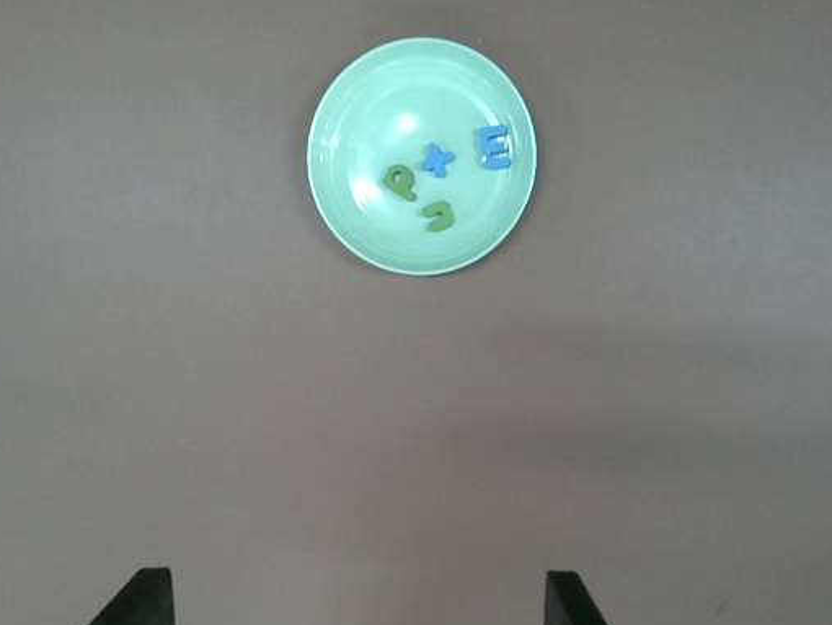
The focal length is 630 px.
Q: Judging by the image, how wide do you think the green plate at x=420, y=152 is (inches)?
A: 7.9 in
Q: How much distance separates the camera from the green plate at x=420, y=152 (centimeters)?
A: 56.8 cm
